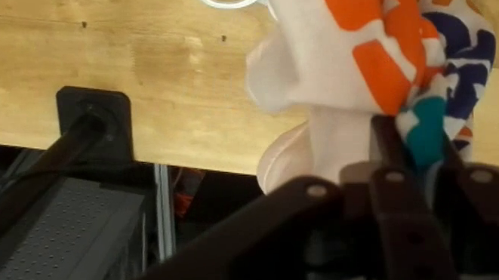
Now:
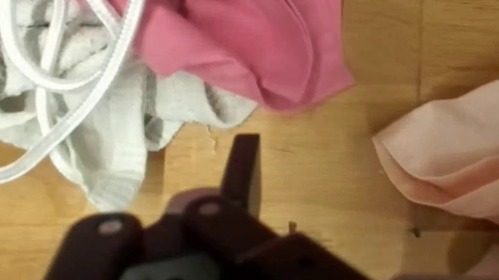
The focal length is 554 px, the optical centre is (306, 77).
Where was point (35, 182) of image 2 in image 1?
[252, 18]
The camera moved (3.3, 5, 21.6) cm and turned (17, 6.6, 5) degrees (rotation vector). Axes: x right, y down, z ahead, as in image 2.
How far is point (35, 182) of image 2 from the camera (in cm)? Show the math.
Match in image 1: (252, 18)
Lens distortion: small
Corrected for the turn = (252, 18) rotated by (-17, -6.6, -5) degrees = (187, 192)
Shift in x = 187 - 35 = 152 px
Pixels from centre = 187 - 306 = -119 px
Depth = (focal length * move right - pixels from centre * move ahead) / shift = (554 * 3.3 - (-119) * 21.6) / 152 = (1828.2 - (-2570.4)) / 152 = 4398.6 / 152 = 28.9 cm
